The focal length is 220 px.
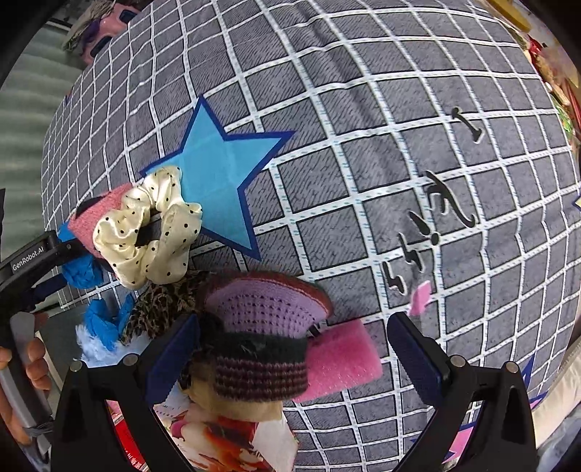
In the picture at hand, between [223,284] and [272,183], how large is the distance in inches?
2.80

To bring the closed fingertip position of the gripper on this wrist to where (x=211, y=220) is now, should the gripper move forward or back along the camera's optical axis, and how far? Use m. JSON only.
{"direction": "forward", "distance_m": 0.023}

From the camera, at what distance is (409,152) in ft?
0.388

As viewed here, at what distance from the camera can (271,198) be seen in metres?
0.141

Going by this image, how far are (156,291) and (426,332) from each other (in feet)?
0.634

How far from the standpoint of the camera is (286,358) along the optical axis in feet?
0.307

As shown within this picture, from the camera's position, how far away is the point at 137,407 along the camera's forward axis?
41 mm

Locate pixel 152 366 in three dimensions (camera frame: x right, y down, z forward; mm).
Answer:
(-51, 43, 61)

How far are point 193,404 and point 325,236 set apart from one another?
0.173 meters

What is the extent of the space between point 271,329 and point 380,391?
12.3cm

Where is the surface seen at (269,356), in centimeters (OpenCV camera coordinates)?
(-1.1, 4.8, 9.0)

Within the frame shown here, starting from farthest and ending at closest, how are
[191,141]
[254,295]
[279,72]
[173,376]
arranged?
[191,141] → [279,72] → [254,295] → [173,376]

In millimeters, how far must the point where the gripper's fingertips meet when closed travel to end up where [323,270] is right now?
30

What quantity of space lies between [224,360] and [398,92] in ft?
0.619

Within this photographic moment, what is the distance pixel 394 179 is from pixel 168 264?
0.149 metres

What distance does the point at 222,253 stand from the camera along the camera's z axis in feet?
0.506

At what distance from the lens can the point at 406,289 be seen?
5.16 inches

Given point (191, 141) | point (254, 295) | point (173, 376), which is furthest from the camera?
point (191, 141)

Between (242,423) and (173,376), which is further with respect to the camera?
(242,423)

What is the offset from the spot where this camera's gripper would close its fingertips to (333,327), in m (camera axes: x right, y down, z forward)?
(0.026, 0.018, 0.014)

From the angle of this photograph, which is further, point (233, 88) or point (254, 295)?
point (233, 88)

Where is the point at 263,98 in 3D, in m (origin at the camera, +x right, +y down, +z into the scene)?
(-0.021, -0.105, 0.131)

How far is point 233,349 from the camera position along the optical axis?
9.1 centimetres

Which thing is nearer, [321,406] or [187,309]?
[187,309]

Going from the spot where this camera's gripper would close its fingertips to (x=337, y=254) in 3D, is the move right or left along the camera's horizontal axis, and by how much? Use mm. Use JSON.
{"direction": "right", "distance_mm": 26}

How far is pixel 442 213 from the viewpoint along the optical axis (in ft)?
0.389

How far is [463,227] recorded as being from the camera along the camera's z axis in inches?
4.58
